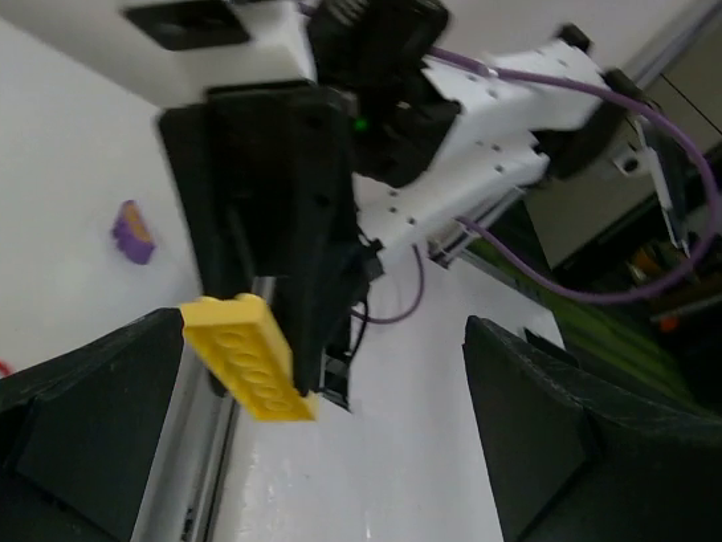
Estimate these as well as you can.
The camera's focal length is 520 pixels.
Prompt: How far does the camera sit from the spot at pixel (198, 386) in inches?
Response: roughly 19.5 inches

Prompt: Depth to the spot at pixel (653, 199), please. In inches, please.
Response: roughly 135.5 inches

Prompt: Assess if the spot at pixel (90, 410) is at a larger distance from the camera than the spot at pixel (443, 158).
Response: no

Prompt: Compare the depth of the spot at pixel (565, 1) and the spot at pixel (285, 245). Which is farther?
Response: the spot at pixel (565, 1)

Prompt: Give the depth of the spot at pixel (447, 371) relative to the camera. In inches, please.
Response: roughly 28.9 inches

